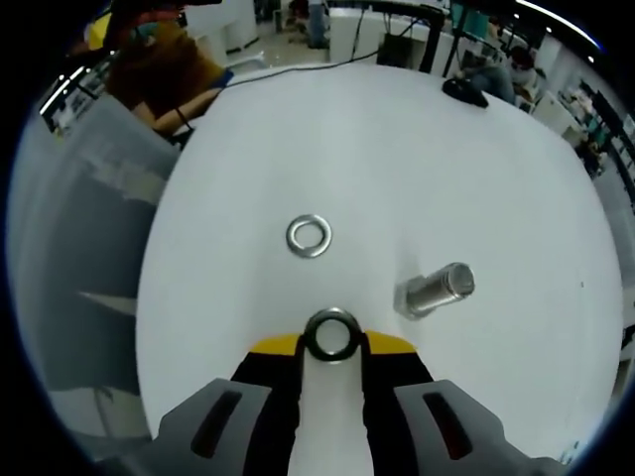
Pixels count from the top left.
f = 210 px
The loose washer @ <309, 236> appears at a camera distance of 16 cm.
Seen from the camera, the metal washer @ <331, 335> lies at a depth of 13 cm.
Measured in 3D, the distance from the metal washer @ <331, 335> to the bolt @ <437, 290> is 8 cm.
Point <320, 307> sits 14 cm from the camera.
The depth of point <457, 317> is 13 cm.
